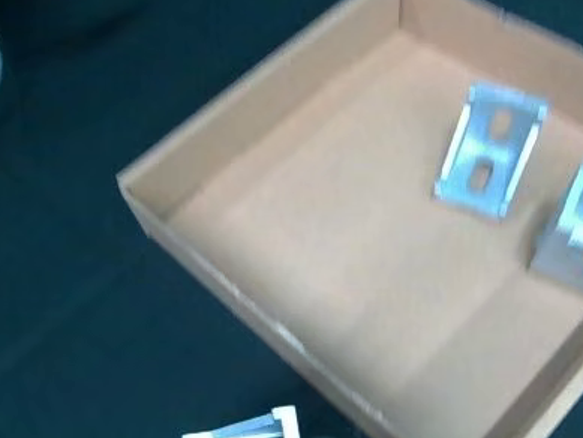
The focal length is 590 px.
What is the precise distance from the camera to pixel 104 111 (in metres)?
0.354

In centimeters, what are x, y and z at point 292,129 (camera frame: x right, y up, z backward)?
(0.0, 4.9, -33.2)

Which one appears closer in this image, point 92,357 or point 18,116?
point 92,357

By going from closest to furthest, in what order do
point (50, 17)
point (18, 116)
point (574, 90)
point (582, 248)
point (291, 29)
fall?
1. point (582, 248)
2. point (574, 90)
3. point (18, 116)
4. point (291, 29)
5. point (50, 17)

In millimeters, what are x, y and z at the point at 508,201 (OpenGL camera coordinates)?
(102, 8, -287)

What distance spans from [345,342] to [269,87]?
137 millimetres

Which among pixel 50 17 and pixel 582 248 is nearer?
pixel 582 248

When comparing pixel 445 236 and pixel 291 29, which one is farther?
pixel 291 29

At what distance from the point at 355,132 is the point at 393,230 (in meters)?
0.065

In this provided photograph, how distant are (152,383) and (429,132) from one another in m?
0.193

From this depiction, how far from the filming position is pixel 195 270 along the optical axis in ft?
0.895

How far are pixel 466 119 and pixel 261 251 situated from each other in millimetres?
116

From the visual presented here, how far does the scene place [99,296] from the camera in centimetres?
28.4

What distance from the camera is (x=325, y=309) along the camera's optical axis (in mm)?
271

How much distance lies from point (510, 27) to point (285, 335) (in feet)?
0.666

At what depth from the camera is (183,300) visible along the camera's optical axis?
0.921 ft

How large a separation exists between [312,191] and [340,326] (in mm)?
76

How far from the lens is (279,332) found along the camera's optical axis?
22.7 centimetres

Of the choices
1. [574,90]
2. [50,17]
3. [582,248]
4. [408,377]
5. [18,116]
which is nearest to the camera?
[408,377]

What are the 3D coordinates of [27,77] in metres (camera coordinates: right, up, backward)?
(-0.170, 0.091, -0.376)

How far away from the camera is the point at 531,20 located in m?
0.370

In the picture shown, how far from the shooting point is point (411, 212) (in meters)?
0.297

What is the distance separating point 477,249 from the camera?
28.4 cm
